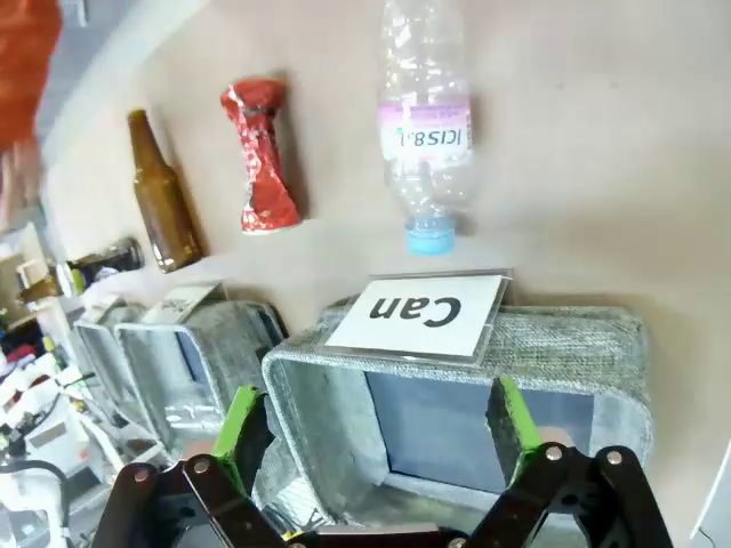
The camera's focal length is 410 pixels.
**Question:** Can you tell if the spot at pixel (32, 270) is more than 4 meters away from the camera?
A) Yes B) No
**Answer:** B

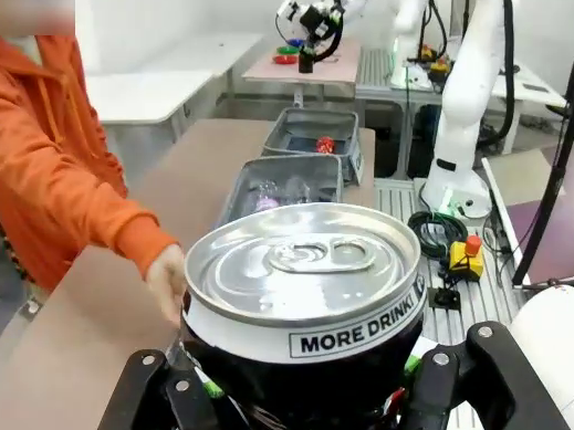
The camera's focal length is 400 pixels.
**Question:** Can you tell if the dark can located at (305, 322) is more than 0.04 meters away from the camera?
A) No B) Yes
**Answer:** B

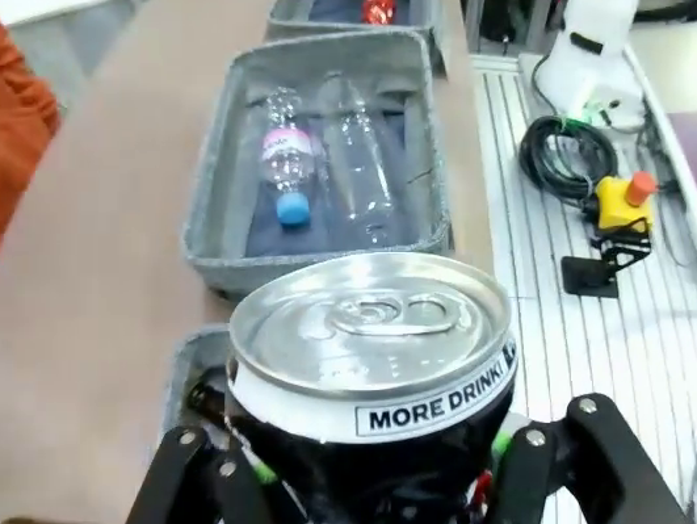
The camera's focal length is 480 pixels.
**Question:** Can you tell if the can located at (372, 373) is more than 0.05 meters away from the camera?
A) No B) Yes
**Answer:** B

